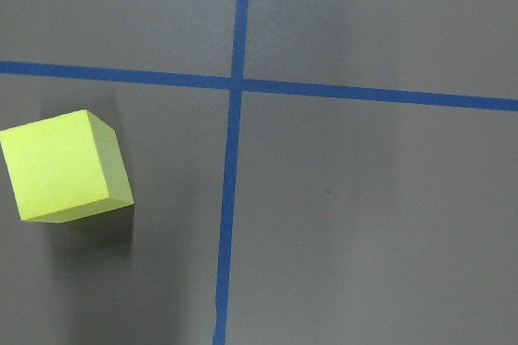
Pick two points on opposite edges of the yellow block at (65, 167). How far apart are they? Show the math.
Physical span ≈ 7.9 cm
Endpoints: (11, 182), (120, 153)
Span in pixels = sqrt((120 - 11)^2 + (182 - 153)^2) = 113 px
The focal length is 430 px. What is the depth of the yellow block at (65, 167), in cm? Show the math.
Distance from the camera = focal length * physical span / span in pixels = 430 * 7.9 / 113 = 30.1 cm
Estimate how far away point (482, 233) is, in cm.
35.7
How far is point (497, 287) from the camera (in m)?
0.356
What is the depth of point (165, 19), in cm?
34.9
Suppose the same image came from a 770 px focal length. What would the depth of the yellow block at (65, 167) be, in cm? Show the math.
Distance from the camera = focal length * physical span / span in pixels = 770 * 7.9 / 113 = 53.8 cm
